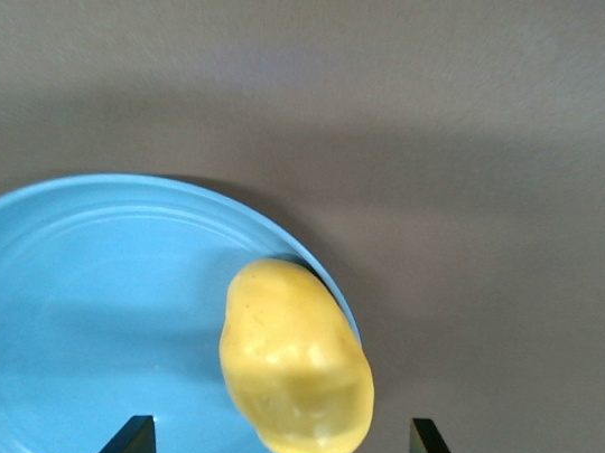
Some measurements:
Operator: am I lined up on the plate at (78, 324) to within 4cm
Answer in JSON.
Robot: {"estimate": false}
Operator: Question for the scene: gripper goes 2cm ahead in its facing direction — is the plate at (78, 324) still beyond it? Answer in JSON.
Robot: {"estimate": true}
